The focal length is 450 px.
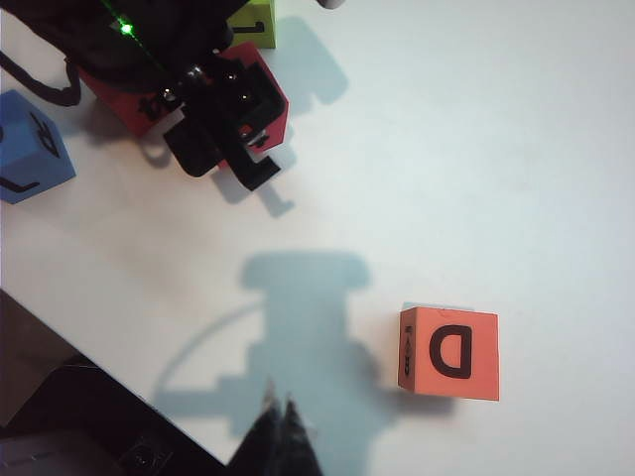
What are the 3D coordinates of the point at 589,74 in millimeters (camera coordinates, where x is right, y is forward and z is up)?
(220, 373, 133)

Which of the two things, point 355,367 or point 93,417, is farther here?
point 93,417

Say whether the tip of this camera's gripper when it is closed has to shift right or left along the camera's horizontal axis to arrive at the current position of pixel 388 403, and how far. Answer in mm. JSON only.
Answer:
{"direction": "right", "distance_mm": 54}

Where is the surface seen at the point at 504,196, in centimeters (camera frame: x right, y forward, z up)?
(13.9, 34.8, 3.1)

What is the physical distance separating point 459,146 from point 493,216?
0.202 ft

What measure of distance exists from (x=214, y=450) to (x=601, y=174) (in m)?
0.35

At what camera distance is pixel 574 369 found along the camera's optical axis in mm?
320

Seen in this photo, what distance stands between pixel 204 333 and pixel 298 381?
0.07 m

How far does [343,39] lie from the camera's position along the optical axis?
1.233 ft

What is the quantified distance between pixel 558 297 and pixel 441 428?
0.420 feet

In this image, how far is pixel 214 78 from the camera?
0.681 ft

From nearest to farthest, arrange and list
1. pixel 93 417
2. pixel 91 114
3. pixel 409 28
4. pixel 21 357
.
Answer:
pixel 91 114
pixel 409 28
pixel 93 417
pixel 21 357

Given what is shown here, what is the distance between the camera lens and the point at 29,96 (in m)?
0.36

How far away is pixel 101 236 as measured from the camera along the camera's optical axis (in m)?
0.33

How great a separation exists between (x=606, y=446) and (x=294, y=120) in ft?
1.07

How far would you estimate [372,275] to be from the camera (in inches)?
13.06

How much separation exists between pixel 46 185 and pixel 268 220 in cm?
16.5

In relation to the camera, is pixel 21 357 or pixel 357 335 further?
pixel 21 357

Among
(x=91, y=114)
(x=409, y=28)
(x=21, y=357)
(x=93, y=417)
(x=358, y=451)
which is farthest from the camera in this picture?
(x=21, y=357)

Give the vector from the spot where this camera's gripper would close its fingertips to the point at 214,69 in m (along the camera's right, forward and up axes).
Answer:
(-0.041, 0.112, 0.114)

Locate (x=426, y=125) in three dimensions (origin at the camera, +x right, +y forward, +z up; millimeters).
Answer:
(82, 360, 89)

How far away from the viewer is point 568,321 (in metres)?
0.33

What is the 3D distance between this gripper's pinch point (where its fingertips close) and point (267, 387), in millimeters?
228

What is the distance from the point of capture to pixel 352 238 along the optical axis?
33.8cm

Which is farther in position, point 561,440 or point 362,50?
point 362,50

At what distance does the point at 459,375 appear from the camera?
269mm

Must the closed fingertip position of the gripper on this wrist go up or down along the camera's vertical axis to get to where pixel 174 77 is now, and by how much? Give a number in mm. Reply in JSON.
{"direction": "up", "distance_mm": 107}
